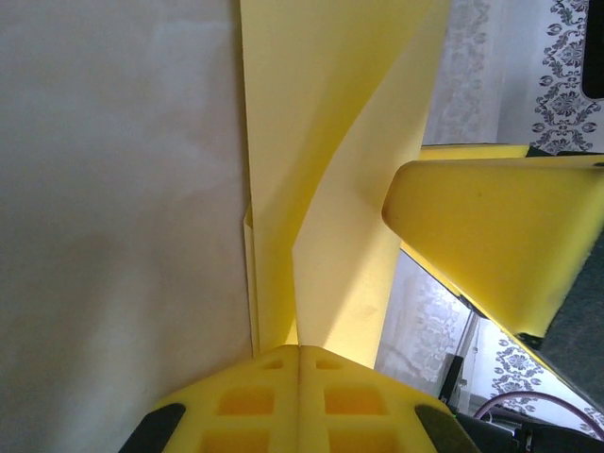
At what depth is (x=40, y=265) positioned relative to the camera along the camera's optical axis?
0.158 feet

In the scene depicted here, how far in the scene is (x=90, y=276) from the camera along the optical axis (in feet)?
0.18

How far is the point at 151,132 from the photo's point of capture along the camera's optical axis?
0.194 feet

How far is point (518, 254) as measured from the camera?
6.7 centimetres

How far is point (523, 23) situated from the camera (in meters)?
0.47

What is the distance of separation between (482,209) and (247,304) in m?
0.05

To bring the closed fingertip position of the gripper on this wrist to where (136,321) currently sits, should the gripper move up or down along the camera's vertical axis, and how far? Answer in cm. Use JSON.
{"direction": "up", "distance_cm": 1.9}

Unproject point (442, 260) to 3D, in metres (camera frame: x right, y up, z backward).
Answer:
(0.030, -0.006, -0.077)

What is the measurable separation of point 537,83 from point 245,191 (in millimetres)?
555

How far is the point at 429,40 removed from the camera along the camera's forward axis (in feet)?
0.39

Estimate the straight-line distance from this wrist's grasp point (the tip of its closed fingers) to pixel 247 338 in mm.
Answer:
16

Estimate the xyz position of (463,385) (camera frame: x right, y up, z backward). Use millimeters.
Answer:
(206, -191, -452)

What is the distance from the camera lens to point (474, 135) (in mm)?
320

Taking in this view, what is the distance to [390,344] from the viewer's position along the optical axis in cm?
19.4

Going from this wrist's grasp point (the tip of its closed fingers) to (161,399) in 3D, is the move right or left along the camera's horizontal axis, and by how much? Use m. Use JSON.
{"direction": "left", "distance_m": 0.024}

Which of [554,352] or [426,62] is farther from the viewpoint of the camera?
[426,62]

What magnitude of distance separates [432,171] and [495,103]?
40.8cm

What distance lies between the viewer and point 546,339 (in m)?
0.07

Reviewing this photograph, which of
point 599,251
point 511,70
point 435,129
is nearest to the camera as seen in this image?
point 599,251

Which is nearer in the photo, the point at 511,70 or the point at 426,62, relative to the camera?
the point at 426,62

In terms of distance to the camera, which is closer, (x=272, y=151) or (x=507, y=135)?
(x=272, y=151)

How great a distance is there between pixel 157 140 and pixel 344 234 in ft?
0.20

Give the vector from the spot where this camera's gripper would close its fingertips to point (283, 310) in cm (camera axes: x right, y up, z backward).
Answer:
(-0.4, 1.3, -0.2)

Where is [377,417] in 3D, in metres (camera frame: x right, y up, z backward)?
(0.013, -0.031, -0.060)

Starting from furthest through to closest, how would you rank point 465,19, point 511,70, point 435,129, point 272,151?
point 511,70, point 465,19, point 435,129, point 272,151

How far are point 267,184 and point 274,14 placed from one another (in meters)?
0.04

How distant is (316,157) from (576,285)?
2.35 inches
